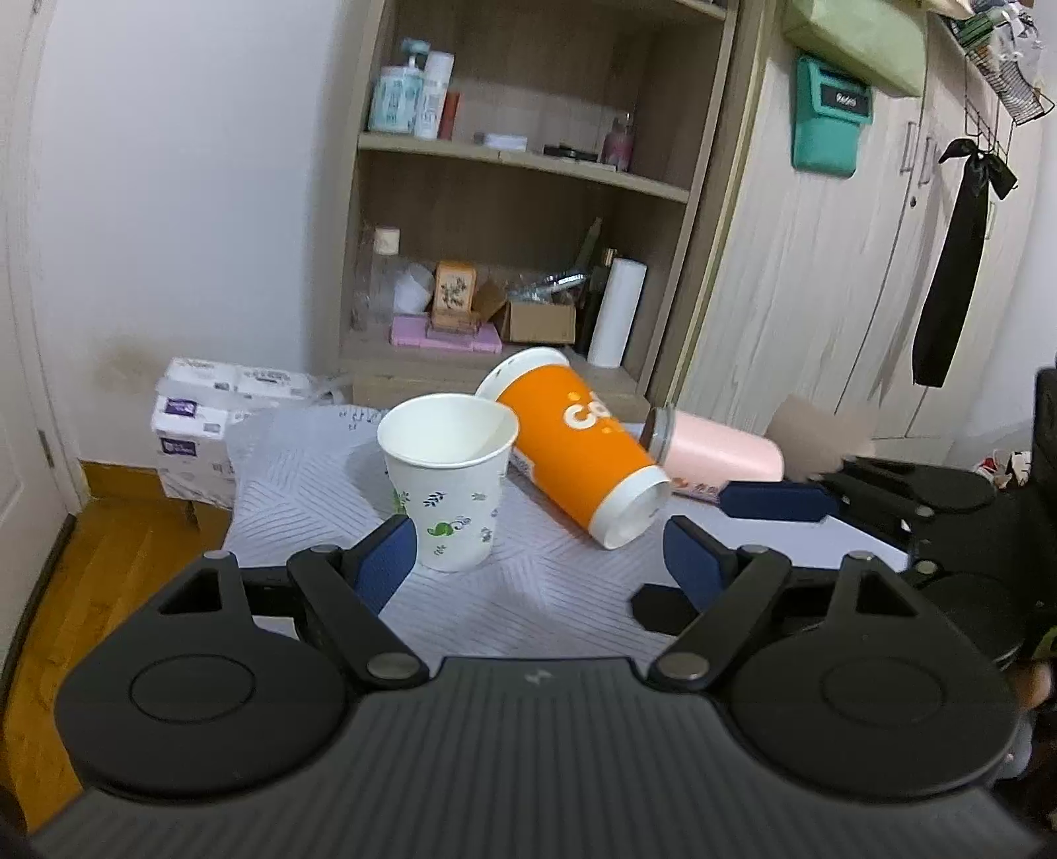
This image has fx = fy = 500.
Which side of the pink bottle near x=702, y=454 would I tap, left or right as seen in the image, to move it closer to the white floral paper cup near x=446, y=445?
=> right
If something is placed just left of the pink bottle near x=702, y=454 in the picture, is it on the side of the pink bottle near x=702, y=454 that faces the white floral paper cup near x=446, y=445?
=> yes
